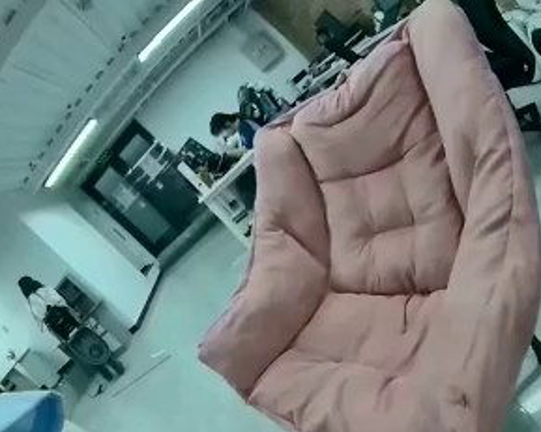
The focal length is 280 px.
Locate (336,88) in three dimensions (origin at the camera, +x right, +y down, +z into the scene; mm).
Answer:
(173, -316, 770)

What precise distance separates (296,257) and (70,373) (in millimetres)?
3993

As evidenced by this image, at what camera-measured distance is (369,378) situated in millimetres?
506

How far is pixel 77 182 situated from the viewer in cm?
475.0

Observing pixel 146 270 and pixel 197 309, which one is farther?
pixel 146 270

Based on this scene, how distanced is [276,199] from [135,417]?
190.6 cm

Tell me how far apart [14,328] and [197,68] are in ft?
17.929

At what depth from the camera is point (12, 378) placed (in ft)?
9.046

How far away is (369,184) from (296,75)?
5.242 metres

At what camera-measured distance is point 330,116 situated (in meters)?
0.758

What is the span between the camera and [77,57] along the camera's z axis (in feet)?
9.129

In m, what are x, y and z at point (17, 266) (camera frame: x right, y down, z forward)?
(-3.447, 0.487, 2.886)

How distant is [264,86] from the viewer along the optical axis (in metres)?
2.809

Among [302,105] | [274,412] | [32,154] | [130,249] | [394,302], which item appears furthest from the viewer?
[130,249]

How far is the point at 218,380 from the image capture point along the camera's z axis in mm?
1481

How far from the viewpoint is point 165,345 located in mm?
2420

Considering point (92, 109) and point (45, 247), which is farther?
point (92, 109)

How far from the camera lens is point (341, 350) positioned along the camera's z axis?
2.034 ft

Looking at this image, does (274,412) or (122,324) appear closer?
(274,412)

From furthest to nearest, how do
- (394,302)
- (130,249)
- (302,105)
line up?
(130,249), (302,105), (394,302)

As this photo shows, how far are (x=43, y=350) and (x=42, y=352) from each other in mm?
65

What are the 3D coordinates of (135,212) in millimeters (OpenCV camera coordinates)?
(-2476, -175, 5078)

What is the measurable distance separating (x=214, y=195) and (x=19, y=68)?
224.6cm
